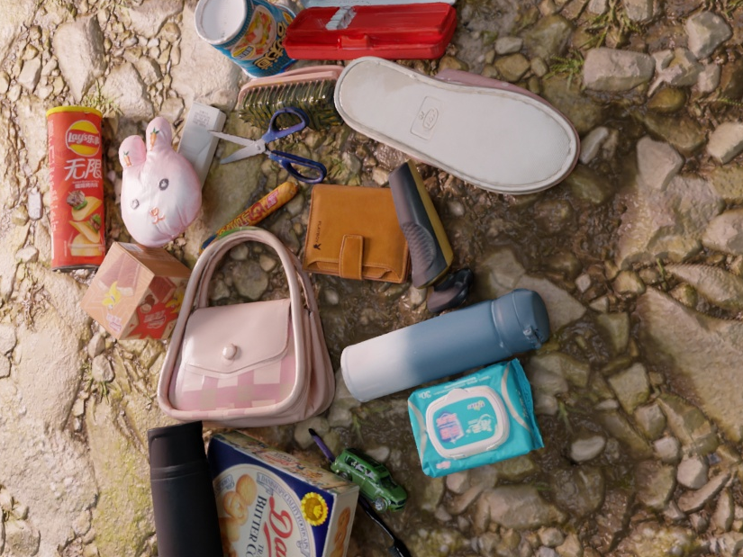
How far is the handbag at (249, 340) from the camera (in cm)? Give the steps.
Edge pixels: (248, 226), (248, 428)
Actual size parallel to the image plane ≈ 23.5 cm
Size in the image = 428 - 226 = 202 px
Focal length ≈ 830 px
Distance = focal length · actual size / size in the image = 830 · 23.5 / 202 = 96.6 cm
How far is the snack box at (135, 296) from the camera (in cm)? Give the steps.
Edge pixels: (162, 248), (114, 337)
Actual size parallel to the image plane ≈ 12.5 cm
Size in the image = √((162 - 114)² + (337 - 248)²) = 101 px
Distance = focal length · actual size / size in the image = 830 · 12.5 / 101 = 102.7 cm
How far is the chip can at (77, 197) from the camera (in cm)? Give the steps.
Edge pixels: (74, 106), (79, 268)
Actual size parallel to the image plane ≈ 21.5 cm
Size in the image = √((79 - 74)² + (268 - 106)²) = 162 px
Distance = focal length · actual size / size in the image = 830 · 21.5 / 162 = 110.2 cm
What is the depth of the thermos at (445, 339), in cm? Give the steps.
Edge pixels: (342, 381), (547, 312)
Actual size parallel to the image plane ≈ 22.6 cm
Size in the image = √((547 - 342)² + (381 - 312)²) = 216 px
Distance = focal length · actual size / size in the image = 830 · 22.6 / 216 = 86.8 cm
